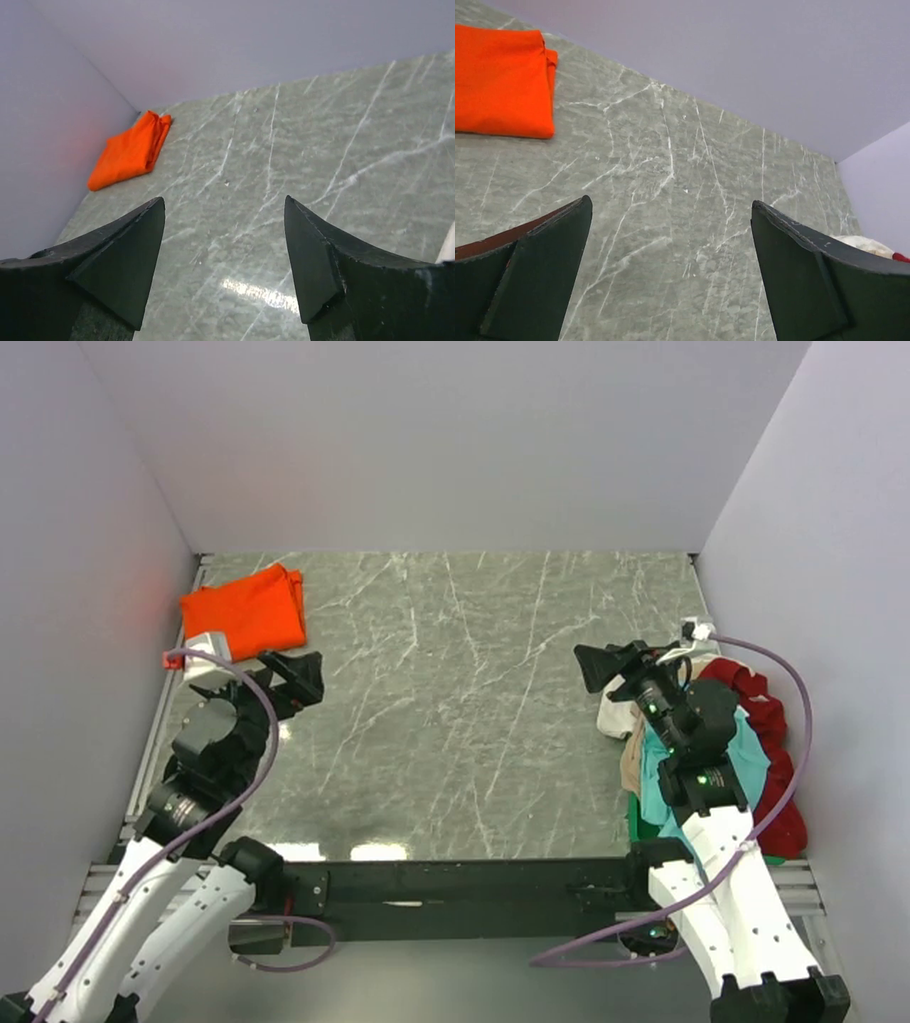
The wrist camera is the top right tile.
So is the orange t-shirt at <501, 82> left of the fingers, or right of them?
left

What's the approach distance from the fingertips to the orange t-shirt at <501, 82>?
28.6cm

